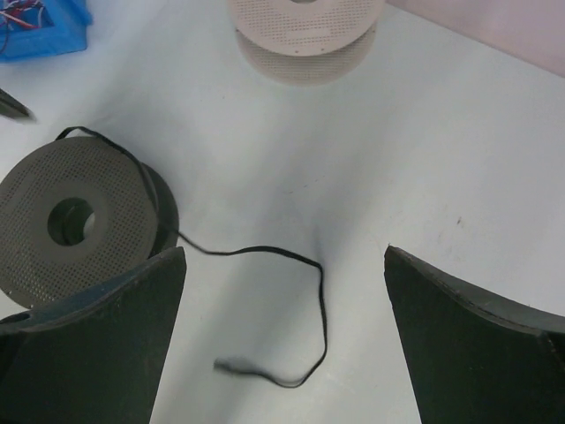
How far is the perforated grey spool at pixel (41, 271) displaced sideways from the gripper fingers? Something like 26.2 centimeters left.
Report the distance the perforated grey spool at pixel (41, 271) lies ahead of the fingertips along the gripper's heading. Roughly 10.3 centimeters.
